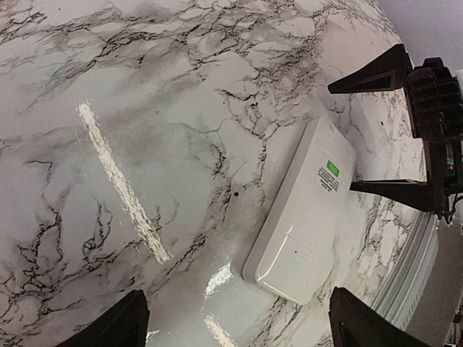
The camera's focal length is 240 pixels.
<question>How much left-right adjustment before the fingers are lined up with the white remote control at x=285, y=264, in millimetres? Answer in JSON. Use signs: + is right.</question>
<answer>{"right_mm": 29}</answer>
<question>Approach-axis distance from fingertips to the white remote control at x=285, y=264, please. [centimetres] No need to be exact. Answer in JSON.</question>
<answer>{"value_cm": 5}</answer>
